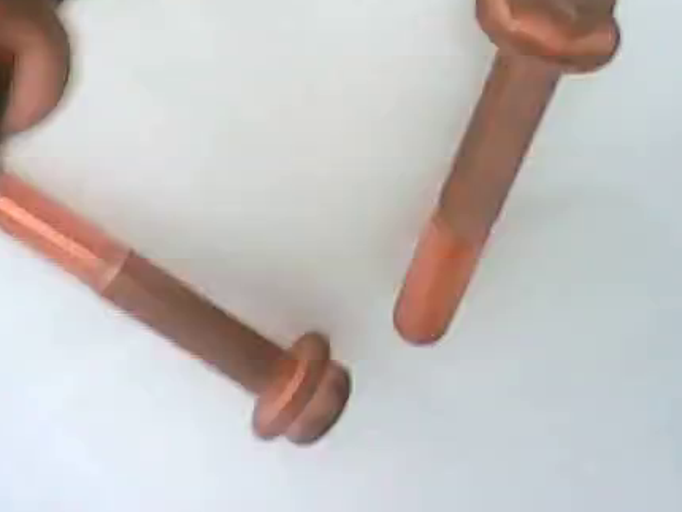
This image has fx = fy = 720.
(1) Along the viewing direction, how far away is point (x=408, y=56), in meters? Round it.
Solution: 0.12
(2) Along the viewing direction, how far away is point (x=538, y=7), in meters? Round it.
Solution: 0.10
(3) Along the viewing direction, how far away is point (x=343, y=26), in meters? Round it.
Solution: 0.11
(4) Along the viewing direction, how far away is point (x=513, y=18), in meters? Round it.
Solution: 0.10
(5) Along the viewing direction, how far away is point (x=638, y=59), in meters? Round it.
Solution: 0.12
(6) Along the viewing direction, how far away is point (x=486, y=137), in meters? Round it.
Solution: 0.11
